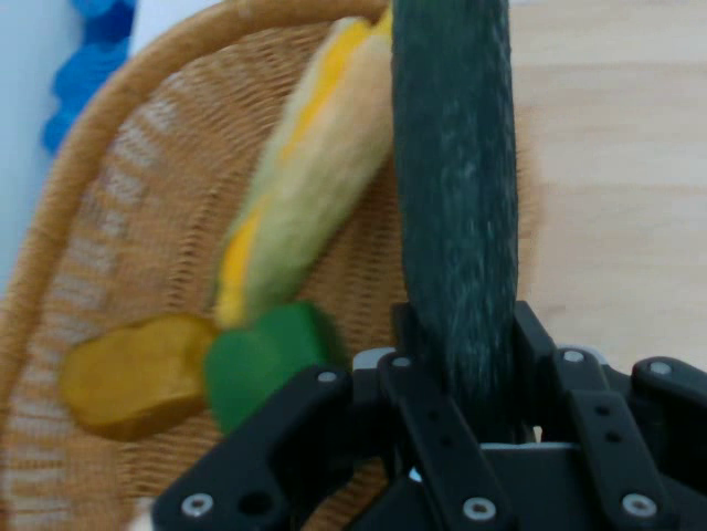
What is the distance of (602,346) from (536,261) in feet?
0.174

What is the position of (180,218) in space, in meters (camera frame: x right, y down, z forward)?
(-0.108, -0.029, 0.416)

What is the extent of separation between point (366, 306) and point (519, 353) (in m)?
0.199

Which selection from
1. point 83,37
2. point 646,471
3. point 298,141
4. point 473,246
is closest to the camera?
point 646,471

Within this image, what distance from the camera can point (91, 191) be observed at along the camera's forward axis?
388 mm

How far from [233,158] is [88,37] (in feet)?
1.123

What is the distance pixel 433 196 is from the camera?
6.37 inches

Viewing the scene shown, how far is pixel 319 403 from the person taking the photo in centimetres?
13.3

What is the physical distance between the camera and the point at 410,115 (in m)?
0.166

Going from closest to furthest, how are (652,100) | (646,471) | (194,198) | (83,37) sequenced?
(646,471) < (652,100) < (194,198) < (83,37)

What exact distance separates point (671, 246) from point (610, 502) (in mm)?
265

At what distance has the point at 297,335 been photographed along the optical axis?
301 millimetres

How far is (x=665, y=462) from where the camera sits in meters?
0.142

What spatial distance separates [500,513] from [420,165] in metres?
0.093

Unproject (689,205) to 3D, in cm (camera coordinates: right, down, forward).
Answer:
(16.4, -2.9, 33.1)

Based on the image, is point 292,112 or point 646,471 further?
point 292,112

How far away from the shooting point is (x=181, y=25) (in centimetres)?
37.4

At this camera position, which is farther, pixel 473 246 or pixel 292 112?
pixel 292 112

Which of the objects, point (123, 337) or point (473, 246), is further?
point (123, 337)

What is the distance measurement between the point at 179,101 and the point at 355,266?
146mm

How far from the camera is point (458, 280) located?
16.1 cm

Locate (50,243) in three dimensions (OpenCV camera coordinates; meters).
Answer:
(-0.168, -0.011, 0.373)

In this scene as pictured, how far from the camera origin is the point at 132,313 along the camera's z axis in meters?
0.401
